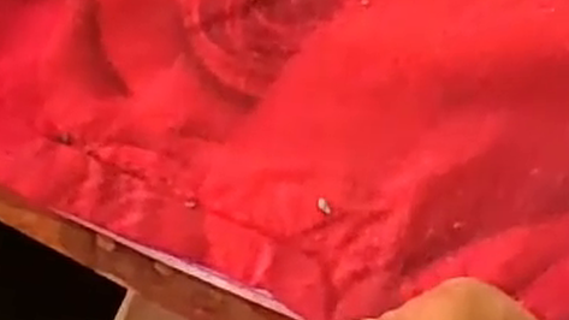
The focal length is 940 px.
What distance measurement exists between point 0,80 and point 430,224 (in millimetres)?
121

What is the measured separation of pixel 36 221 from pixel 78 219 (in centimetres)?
1.1

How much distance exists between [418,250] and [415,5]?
6.7cm

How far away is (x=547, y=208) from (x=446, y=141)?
34 millimetres

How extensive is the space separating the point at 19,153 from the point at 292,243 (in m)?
0.07

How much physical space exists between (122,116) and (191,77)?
0.02 m

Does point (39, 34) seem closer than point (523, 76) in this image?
Yes

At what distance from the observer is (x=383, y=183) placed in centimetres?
26.0

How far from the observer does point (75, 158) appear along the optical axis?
0.24m

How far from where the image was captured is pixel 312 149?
0.26 meters

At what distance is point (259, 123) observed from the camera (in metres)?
0.26

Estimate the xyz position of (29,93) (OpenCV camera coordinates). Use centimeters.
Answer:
(-6.6, -1.7, 24.1)

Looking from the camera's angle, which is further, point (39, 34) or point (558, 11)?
point (558, 11)

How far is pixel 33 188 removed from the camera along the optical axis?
0.24 metres

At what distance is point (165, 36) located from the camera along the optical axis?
25.0 centimetres

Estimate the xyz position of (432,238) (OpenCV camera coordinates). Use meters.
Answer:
(0.040, 0.021, 0.263)

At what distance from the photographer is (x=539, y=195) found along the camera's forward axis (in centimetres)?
27.0

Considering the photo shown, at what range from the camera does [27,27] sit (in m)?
0.24

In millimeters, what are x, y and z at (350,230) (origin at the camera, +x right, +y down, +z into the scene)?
(18, 19, 256)

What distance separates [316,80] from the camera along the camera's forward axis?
0.26m

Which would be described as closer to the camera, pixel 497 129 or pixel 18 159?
pixel 18 159
